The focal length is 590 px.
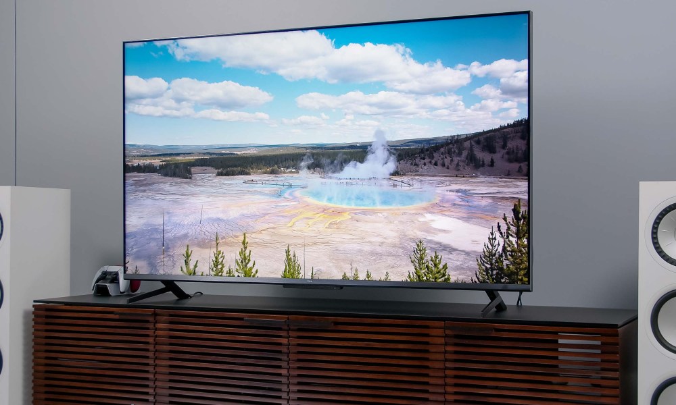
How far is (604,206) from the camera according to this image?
2.61 m

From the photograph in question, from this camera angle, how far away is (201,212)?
2.71m

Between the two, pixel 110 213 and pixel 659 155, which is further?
pixel 110 213

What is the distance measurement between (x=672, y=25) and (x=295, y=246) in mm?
1895

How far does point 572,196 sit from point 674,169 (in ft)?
1.40

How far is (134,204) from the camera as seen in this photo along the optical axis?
109 inches

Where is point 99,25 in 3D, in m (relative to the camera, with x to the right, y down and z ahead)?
(-1.32, -0.98, 3.26)

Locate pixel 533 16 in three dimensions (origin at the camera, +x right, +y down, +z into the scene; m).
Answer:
(0.90, -0.85, 2.70)

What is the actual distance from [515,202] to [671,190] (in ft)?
1.82

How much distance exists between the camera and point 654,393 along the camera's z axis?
199 centimetres

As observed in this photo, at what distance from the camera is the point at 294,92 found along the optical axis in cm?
264

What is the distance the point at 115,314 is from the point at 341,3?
1821mm

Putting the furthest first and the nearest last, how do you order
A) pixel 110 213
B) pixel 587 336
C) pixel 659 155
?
pixel 110 213
pixel 659 155
pixel 587 336

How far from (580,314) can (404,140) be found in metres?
0.99

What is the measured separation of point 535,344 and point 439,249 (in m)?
0.53

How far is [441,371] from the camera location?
224 centimetres

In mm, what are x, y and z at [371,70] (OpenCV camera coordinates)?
(144, -570, 2543)

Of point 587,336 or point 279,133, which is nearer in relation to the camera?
point 587,336

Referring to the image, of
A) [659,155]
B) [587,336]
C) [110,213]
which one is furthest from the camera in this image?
[110,213]

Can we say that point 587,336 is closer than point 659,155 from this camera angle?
Yes

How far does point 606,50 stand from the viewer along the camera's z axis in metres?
2.62

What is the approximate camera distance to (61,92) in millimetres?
3305

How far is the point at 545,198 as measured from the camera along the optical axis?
8.76ft
